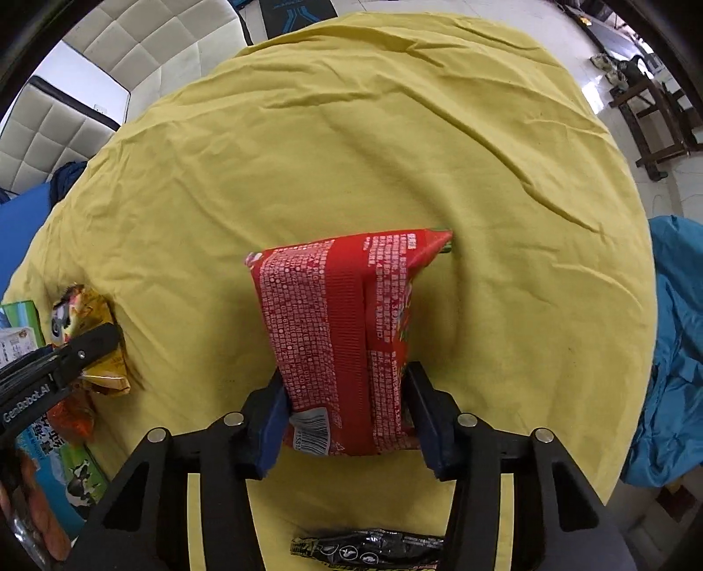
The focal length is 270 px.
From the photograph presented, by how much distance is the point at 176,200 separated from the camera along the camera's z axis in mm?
108

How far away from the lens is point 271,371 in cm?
11.5

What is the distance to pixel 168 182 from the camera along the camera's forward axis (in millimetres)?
107

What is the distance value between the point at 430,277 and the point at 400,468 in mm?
93

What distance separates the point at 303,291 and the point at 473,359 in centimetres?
7.2

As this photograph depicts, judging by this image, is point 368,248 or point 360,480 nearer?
point 368,248

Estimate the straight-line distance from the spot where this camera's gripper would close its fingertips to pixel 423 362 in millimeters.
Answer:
40

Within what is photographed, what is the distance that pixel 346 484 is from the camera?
11.7 cm

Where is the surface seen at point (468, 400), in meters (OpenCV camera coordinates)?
(0.051, 0.044, 0.101)

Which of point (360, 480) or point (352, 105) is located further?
point (360, 480)

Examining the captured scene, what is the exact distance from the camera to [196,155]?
103mm

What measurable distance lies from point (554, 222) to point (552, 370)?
2.57 inches

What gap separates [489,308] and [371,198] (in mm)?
63

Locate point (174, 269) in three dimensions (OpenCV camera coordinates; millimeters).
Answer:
(-86, -14, 113)

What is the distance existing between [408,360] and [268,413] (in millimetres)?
57

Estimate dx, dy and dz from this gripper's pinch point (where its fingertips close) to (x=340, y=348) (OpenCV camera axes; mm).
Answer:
(-4, -20, -44)

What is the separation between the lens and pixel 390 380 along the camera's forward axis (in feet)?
0.278

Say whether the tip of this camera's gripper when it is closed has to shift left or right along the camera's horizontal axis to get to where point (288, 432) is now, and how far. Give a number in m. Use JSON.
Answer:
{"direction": "left", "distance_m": 0.026}

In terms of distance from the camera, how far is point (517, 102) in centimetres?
8.5

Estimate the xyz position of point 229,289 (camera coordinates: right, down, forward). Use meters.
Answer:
(-0.053, -0.003, 0.111)

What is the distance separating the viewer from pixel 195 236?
0.110m

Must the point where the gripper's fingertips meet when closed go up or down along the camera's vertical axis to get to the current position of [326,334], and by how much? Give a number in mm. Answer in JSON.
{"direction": "up", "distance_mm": 25}

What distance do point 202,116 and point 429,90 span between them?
11.1cm

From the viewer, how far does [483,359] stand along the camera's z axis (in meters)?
0.098
